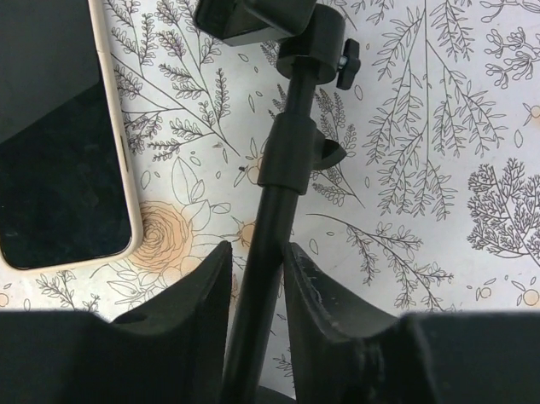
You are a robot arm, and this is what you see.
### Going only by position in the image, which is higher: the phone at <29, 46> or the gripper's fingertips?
The phone at <29, 46>

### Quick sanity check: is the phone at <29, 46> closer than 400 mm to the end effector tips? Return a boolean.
True

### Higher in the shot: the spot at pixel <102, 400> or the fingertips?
The fingertips

